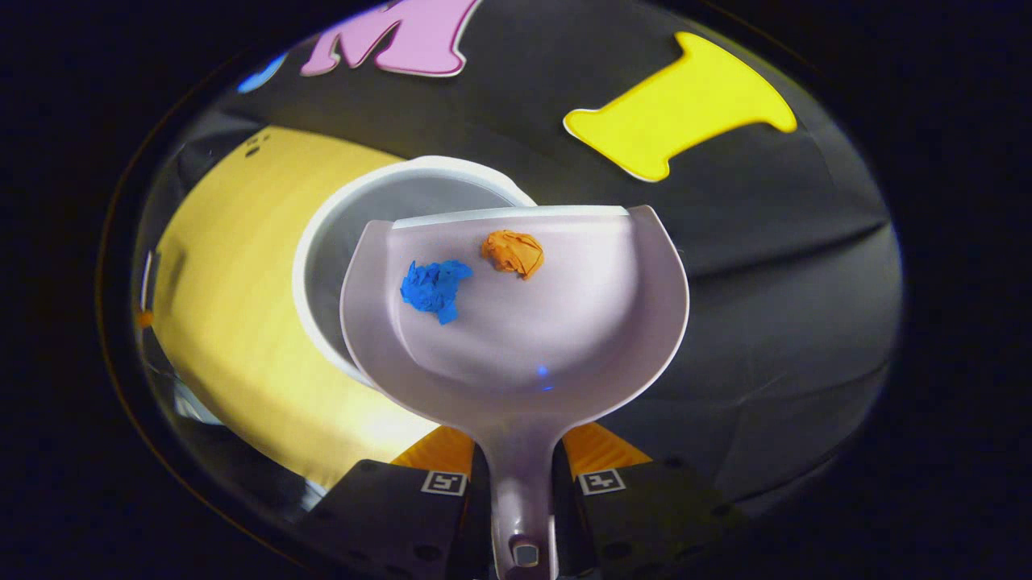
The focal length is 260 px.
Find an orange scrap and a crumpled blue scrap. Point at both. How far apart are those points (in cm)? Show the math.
Orange scrap: at (513, 252), depth ≈ 14.9 cm
Crumpled blue scrap: at (434, 287), depth ≈ 15.1 cm
Gap across the image ≈ 5.4 cm
Depth gap = 15.1 − 14.9 = 0.2 cm
Distance = √(gap across the image² + depth gap²) = √(5.4² + 0.2²) = 5.4 cm
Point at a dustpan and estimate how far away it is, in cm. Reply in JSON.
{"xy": [524, 338], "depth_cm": 15.0}
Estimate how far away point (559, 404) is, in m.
0.122
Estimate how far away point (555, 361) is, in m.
0.145
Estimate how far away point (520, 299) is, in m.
0.154
